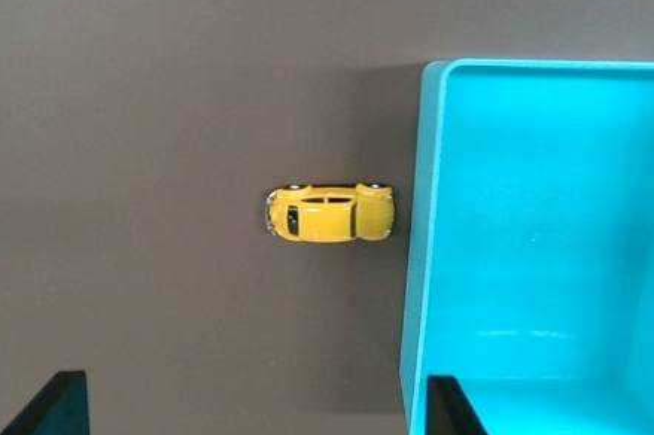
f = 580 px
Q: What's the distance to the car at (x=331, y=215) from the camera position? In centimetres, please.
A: Roughly 47.0 centimetres from the viewpoint.
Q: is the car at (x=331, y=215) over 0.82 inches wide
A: yes
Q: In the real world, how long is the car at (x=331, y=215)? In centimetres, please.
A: About 11.0 centimetres.
